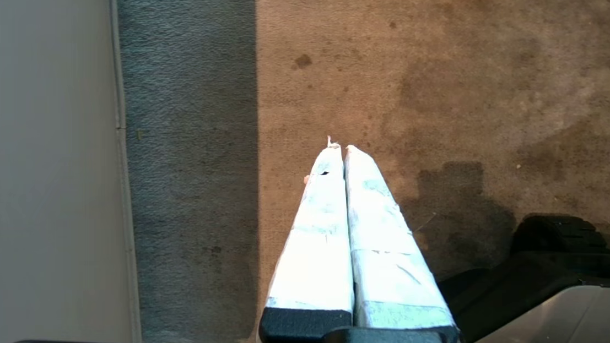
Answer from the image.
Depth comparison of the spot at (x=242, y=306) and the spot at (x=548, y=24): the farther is the spot at (x=242, y=306).
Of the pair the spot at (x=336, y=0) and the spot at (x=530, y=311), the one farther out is the spot at (x=336, y=0).
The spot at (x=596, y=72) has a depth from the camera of 518mm.
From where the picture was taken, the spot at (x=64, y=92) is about 298mm away.
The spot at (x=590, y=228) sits 459mm from the camera.
